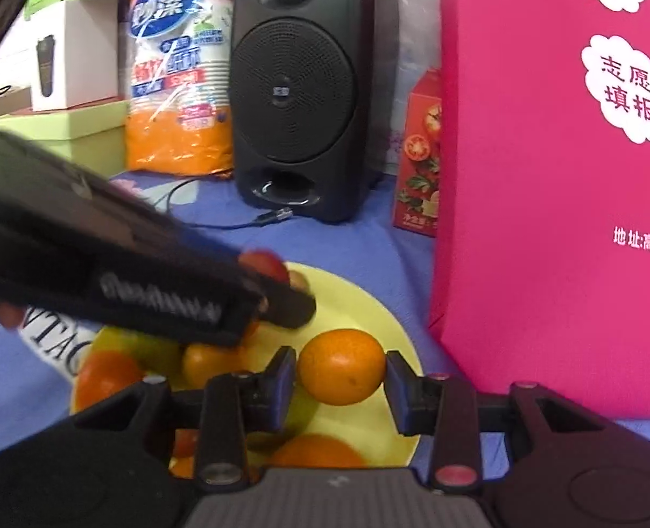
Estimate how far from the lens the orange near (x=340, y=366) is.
Roughly 12.4 cm.

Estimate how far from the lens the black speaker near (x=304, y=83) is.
Roughly 28.1 cm.

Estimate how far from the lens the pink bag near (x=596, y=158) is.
Roughly 16.6 cm.

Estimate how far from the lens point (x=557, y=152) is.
Roughly 16.8 cm.

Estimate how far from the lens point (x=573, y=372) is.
Roughly 16.4 cm.

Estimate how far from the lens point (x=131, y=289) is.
Roughly 8.2 cm.

